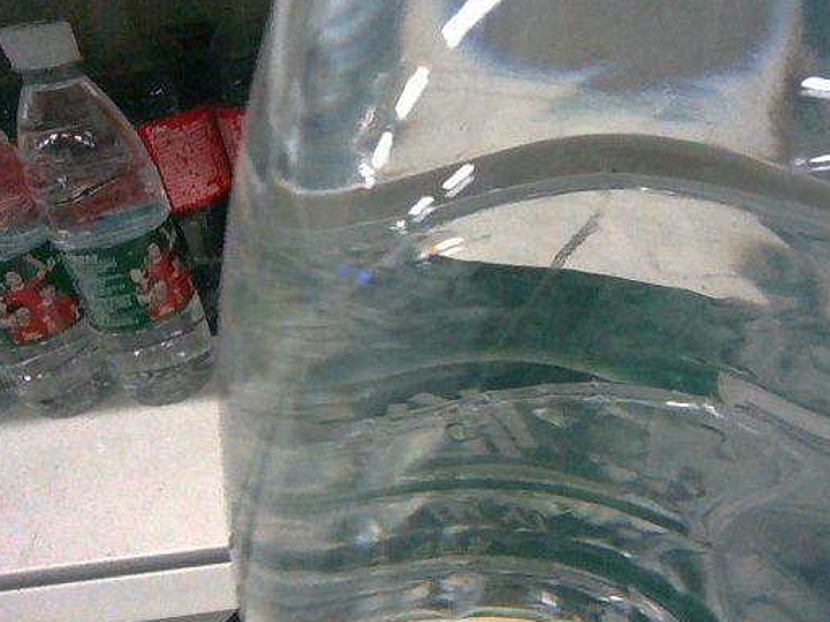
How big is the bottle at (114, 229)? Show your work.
Physical size ≈ 22.0 cm
Endpoints: (22, 24), (189, 393)
Size in the image = √((189 - 22)² + (393 - 24)²) = 405 px
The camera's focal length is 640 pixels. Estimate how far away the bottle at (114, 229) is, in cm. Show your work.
Depth = focal length × physical size / size in the image = 640 × 22.0 / 405 = 34.8 cm
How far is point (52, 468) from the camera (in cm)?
38.6
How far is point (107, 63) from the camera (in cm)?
37.6
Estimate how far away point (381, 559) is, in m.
0.080
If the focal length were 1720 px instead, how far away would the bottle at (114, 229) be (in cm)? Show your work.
Depth = focal length × physical size / size in the image = 1720 × 22.0 / 405 = 93.4 cm
